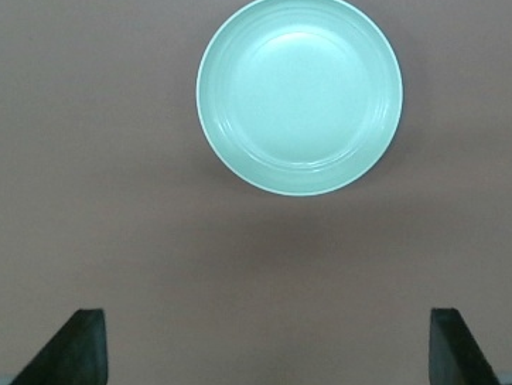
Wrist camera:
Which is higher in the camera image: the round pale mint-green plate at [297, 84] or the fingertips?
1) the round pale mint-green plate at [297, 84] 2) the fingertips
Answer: 1) the round pale mint-green plate at [297, 84]
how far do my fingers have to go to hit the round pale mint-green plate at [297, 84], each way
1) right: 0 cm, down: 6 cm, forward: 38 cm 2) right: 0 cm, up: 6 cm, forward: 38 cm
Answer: 2) right: 0 cm, up: 6 cm, forward: 38 cm
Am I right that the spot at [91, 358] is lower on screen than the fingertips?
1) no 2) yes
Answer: 2) yes
